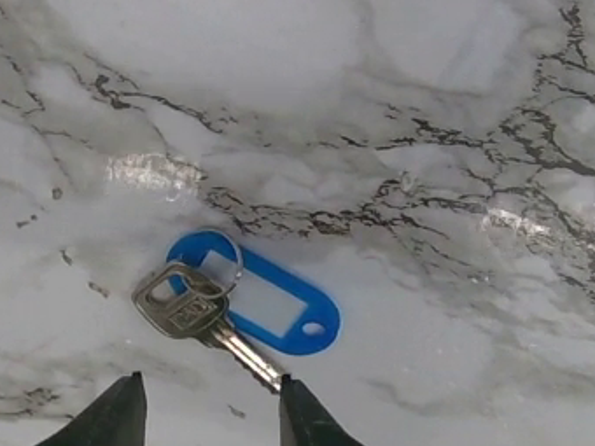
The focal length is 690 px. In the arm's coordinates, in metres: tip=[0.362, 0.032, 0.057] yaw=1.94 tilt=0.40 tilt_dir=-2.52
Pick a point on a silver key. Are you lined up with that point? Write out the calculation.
Silver key: pixel (195, 313)
Spot straight below the gripper: (231, 313)
Gap right in the image ≈ -0.010 m
Gap up in the image ≈ -0.001 m
Image right, in the arm's axes = (cos(yaw), sin(yaw)) = (cos(1.94), sin(1.94)) = (-0.361, 0.933)
Image up, in the arm's axes = (-sin(yaw), cos(yaw)) = (-0.933, -0.361)
Move = gap right * image right + gap up * image up = -0.010 * (-0.361, 0.933) + (-0.001) * (-0.933, -0.361) = (0.005, -0.009) m
Target = tip + move = (0.362, 0.032) + (0.005, -0.009) = (0.367, 0.023) m
Length of the move = sqrt(0.005^2 + (-0.009)^2) = 0.010 m
Lined up (within 0.02 m)? 0.010 < 0.02, so yes
